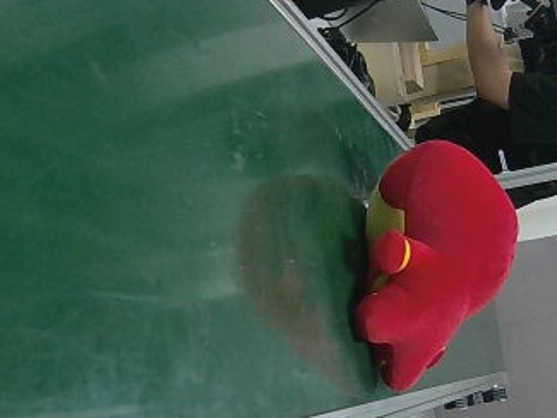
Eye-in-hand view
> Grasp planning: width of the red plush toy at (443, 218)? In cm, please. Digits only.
11.1
